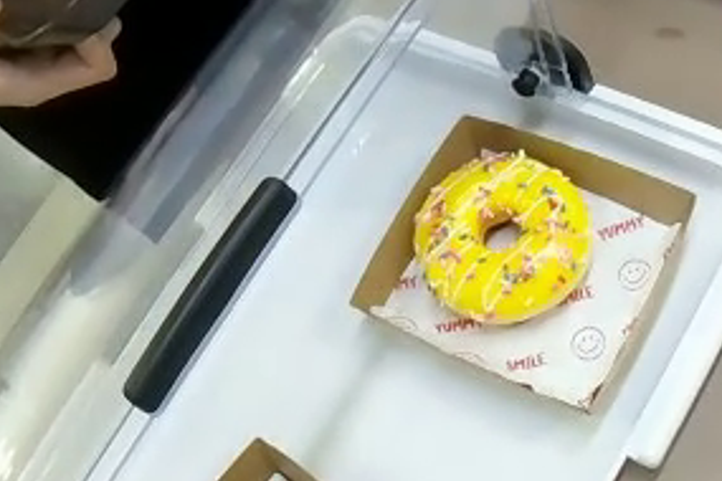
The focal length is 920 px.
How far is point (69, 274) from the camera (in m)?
0.365
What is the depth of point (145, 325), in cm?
33.0
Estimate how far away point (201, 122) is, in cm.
37.1
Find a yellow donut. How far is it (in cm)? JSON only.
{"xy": [515, 282], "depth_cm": 45.5}
